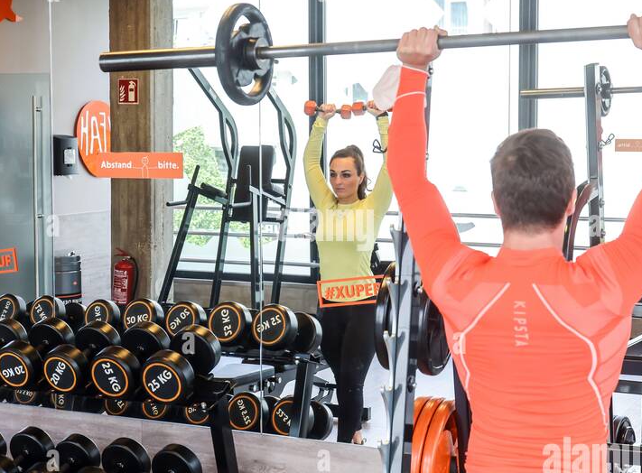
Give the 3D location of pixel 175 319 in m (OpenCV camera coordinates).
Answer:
(-0.56, 0.32, 3.83)

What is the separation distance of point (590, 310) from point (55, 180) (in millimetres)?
3150

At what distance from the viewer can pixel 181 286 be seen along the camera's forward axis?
4.01 m

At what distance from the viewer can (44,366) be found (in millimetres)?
3716

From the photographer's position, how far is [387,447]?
7.07 ft

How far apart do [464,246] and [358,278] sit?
2.07 metres

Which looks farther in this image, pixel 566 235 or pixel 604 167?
pixel 604 167

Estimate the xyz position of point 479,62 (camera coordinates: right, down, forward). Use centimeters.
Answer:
(55, -61, 348)

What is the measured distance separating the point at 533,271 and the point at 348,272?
88.5 inches

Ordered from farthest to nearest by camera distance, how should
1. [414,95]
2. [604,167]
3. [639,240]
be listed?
1. [604,167]
2. [414,95]
3. [639,240]

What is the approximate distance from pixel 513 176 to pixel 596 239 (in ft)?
6.13

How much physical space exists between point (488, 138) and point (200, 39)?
118 cm

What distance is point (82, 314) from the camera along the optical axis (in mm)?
4093

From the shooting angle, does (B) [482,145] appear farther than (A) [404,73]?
Yes

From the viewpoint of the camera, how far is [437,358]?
7.47 feet

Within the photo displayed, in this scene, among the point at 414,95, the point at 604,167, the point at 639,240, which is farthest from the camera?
the point at 604,167

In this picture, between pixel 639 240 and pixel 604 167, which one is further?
pixel 604 167

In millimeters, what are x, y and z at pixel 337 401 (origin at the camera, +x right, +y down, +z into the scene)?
(66, 672, 4003)

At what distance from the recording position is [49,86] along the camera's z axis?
4.22 meters

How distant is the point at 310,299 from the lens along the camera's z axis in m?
3.87

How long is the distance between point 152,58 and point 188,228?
1.71 metres

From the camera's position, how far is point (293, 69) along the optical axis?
12.0 feet

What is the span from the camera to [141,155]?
12.8 feet
